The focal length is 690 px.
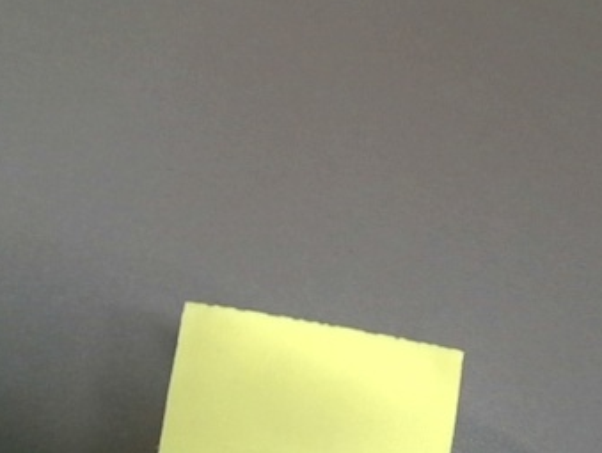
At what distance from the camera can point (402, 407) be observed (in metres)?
0.134

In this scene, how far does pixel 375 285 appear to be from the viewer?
0.669 ft

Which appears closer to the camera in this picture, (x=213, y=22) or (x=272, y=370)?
(x=272, y=370)

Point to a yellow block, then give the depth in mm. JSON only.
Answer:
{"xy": [302, 445], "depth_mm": 132}

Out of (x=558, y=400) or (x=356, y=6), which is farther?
(x=356, y=6)

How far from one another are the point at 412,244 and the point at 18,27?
13.9 centimetres

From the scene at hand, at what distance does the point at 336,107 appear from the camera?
8.74 inches

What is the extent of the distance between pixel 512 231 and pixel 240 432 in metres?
0.119

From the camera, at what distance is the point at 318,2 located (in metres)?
0.234

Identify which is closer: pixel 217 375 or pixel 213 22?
pixel 217 375

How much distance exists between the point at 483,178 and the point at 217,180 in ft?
0.274

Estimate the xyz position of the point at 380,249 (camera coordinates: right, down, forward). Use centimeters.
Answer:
(2.4, 0.7, 20.8)

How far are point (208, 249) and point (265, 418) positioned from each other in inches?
3.13

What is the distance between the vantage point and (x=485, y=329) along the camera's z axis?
20.2 centimetres

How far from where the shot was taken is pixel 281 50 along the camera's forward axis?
0.744ft

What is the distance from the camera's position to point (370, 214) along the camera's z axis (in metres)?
0.211

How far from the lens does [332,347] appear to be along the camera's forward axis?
13.6cm

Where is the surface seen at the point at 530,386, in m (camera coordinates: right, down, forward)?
(0.068, 0.047, 0.197)
